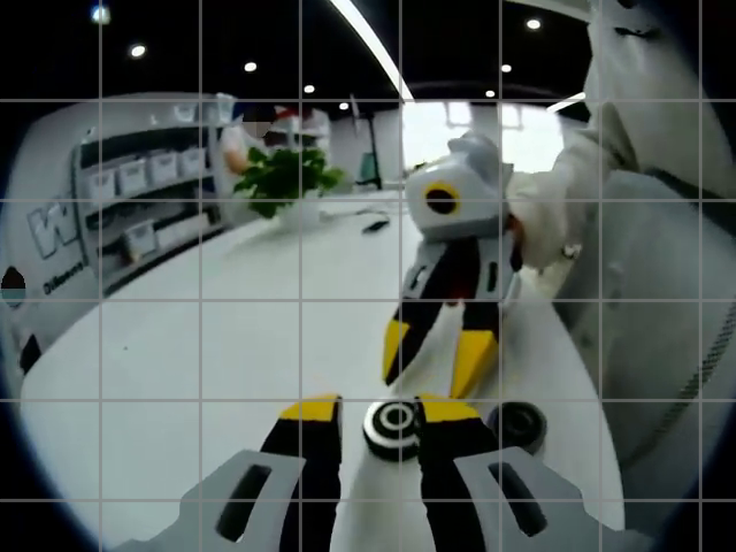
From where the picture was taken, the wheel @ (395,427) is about 12.5 centimeters away.
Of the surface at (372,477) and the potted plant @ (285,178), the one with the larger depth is the potted plant @ (285,178).
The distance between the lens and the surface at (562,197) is 20.0 centimeters.
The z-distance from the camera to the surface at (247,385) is 18.4 centimeters.
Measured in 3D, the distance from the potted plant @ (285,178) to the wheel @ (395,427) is 71.3 centimeters.
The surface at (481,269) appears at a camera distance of 16.8 centimeters.
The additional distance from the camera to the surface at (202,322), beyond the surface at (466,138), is 13.1 centimeters.
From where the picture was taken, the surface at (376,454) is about 12.5 centimeters away.
